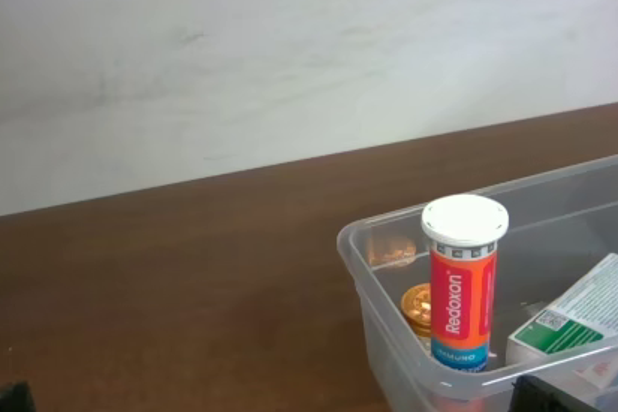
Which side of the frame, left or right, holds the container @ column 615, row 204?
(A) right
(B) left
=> (A)
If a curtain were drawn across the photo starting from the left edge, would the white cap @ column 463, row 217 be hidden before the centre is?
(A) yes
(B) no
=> (B)
